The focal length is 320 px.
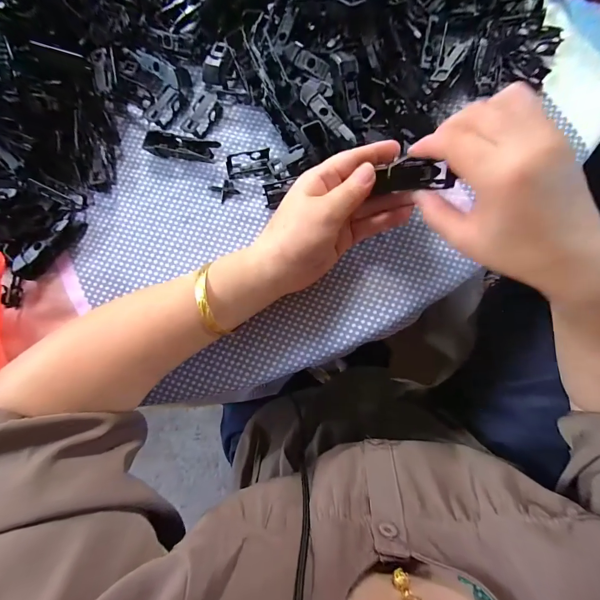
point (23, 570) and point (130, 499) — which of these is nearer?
point (23, 570)

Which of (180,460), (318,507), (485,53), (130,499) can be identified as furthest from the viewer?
(180,460)

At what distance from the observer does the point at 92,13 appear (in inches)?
11.15

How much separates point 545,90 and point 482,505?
1.116ft

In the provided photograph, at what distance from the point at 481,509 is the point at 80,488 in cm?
26.3

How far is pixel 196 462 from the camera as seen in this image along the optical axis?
1036 millimetres

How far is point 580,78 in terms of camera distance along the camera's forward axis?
0.891 feet

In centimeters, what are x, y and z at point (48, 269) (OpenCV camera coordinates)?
(-21.9, -2.6, 27.9)

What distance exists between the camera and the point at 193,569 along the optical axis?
0.511ft

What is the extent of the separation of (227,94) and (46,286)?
23.5 cm

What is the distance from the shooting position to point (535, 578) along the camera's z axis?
0.600ft

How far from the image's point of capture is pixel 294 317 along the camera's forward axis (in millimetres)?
263

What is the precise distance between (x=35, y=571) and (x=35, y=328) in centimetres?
19.6

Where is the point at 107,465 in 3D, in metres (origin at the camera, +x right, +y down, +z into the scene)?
(-0.117, 0.101, 0.195)

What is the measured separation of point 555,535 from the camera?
7.67 inches

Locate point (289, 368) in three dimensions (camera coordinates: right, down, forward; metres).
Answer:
(-0.008, 0.056, 0.259)

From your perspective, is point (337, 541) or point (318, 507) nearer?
point (337, 541)

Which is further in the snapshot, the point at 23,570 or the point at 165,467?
the point at 165,467

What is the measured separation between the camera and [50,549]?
6.19 inches

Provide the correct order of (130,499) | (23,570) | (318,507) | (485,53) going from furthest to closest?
(485,53)
(318,507)
(130,499)
(23,570)

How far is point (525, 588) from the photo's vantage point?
182 millimetres

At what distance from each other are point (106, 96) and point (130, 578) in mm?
361

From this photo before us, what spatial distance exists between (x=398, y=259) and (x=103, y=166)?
0.272m
